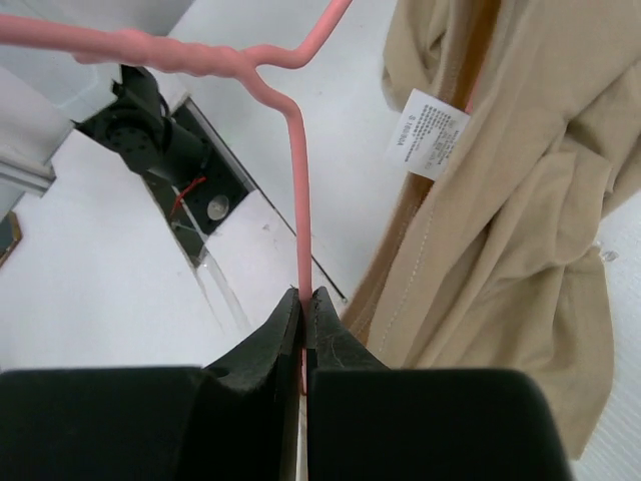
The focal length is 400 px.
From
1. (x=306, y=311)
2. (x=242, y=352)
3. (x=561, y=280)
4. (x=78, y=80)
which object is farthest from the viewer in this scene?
(x=78, y=80)

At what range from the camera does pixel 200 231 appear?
0.466 metres

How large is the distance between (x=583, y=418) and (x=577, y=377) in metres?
0.026

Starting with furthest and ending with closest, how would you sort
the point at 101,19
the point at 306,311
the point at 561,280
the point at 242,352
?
the point at 101,19 > the point at 561,280 > the point at 306,311 > the point at 242,352

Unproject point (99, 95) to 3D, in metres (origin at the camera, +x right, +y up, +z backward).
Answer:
(-0.192, 0.127, -0.337)

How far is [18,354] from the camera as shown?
605 millimetres

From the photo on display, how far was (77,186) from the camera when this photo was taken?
63.9 cm

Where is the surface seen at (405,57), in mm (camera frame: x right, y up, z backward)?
(71, 159, -337)

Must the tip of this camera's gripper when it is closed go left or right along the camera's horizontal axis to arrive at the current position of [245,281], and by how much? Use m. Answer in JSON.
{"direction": "left", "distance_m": 0.075}

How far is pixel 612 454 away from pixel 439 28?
322 millimetres

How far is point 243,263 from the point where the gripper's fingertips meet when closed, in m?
0.283

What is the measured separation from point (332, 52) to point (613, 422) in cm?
40.8

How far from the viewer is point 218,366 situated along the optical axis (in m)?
0.078

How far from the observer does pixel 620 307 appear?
253 mm

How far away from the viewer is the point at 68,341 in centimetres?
54.8

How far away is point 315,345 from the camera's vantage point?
0.090 meters

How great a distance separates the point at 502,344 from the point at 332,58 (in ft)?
1.107

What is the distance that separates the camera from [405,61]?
1.106 ft

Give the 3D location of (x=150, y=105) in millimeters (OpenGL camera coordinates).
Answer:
(-165, 132, -377)

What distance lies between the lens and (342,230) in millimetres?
370

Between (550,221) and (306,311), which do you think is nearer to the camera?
(306,311)

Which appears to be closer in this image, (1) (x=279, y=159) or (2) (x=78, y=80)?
(2) (x=78, y=80)

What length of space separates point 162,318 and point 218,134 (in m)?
0.233

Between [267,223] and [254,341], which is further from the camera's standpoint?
[267,223]

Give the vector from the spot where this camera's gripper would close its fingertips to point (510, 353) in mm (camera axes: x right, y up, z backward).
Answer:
(122, -49, -96)

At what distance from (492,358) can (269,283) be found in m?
0.219

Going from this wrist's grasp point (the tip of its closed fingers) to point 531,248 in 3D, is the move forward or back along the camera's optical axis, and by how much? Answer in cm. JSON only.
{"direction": "forward", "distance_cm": 7.6}
